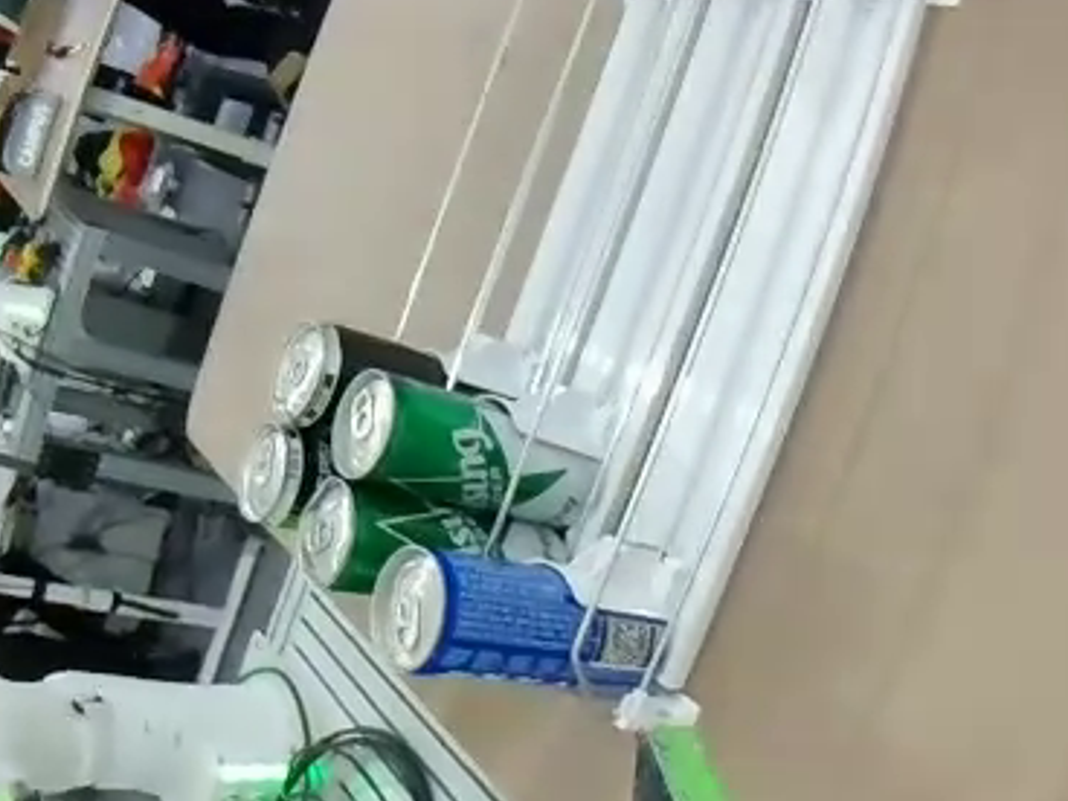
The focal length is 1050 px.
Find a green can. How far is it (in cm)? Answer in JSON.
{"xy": [419, 436], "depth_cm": 46.8}
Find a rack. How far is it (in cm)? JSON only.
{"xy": [657, 341], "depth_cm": 52.4}
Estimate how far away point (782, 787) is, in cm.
42.0
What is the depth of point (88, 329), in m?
2.816
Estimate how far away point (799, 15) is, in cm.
47.7
